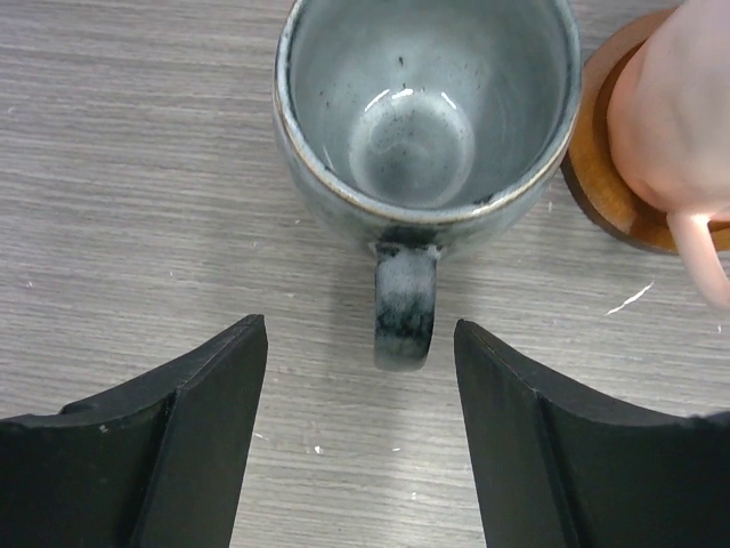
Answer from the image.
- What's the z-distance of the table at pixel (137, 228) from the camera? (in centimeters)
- The table at pixel (137, 228) sits about 21.3 centimeters away.
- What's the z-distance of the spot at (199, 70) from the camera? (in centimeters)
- The spot at (199, 70) sits about 21.2 centimeters away.
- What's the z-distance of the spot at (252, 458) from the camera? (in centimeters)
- The spot at (252, 458) sits about 20.9 centimeters away.
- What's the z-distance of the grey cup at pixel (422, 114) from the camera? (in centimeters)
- The grey cup at pixel (422, 114) sits about 18.8 centimeters away.
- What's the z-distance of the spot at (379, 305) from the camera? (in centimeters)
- The spot at (379, 305) sits about 12.6 centimeters away.
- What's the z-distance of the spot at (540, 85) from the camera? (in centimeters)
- The spot at (540, 85) sits about 13.2 centimeters away.
